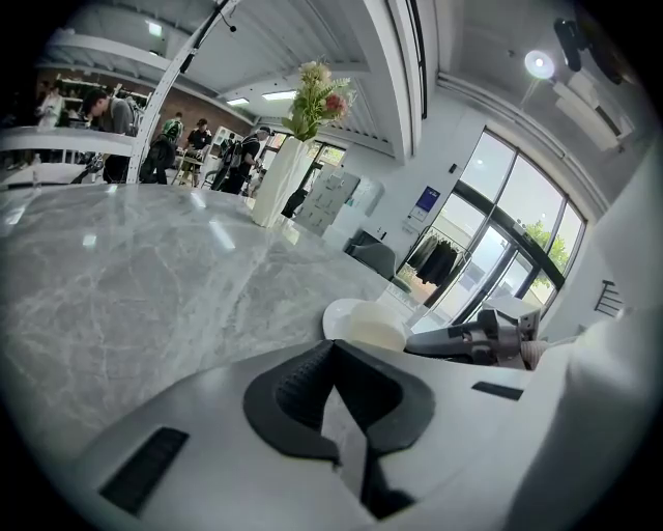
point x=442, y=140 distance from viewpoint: 227.7 centimeters
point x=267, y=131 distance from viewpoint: 198.2 centimeters
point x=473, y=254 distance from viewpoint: 254.9 centimeters
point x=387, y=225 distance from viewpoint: 297.0 centimeters
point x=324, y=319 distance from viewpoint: 19.0 centimeters
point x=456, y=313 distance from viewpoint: 277.6 centimeters
